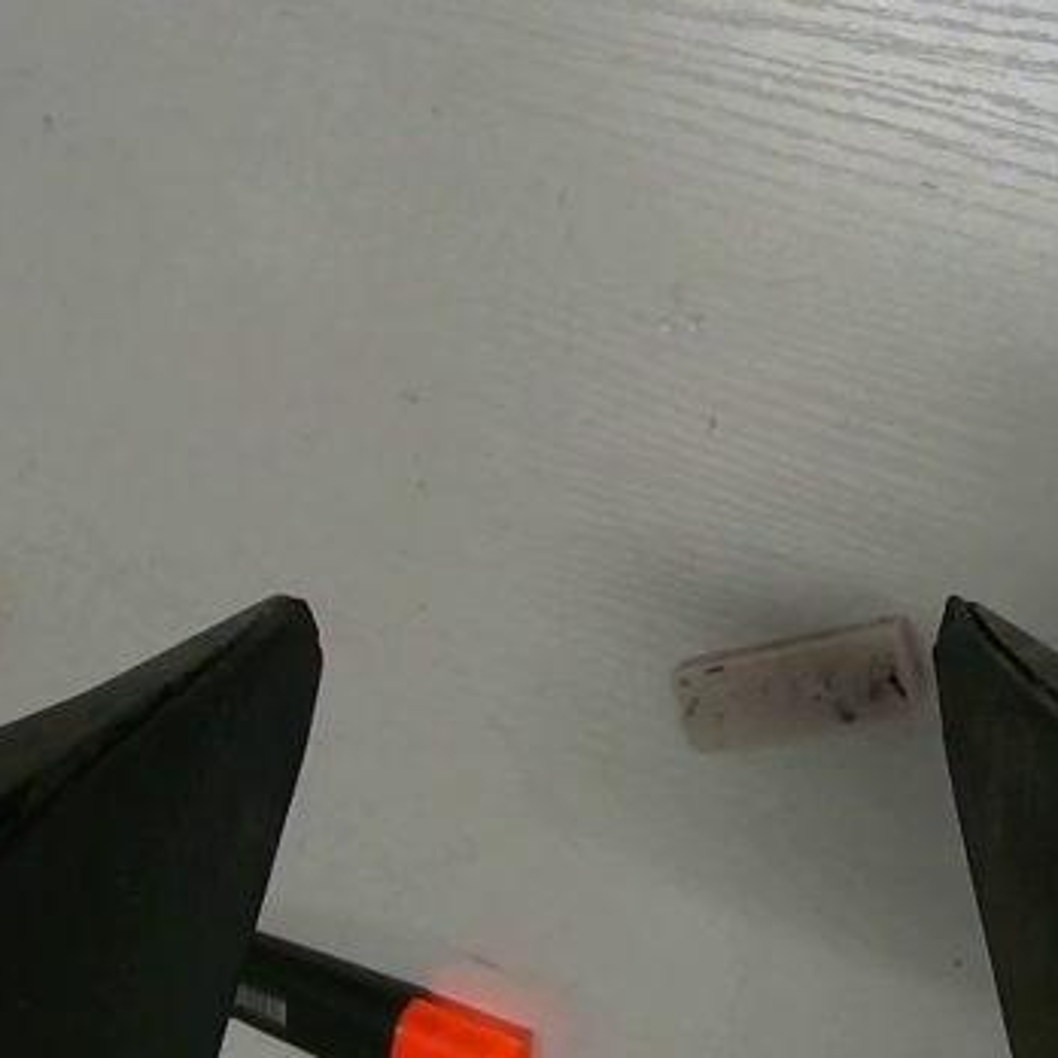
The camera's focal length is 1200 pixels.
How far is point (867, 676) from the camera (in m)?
0.251
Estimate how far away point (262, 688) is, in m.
0.130
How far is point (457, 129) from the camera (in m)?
0.273
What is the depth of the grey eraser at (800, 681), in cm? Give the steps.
Real size ≈ 2.1 cm
Endpoints: (792, 640), (811, 732)
Size in the image = √((811 - 792)² + (732 - 640)²) = 94 px
Distance from the camera = focal length × real size / size in the image = 1200 × 2.1 / 94 = 26.8 cm
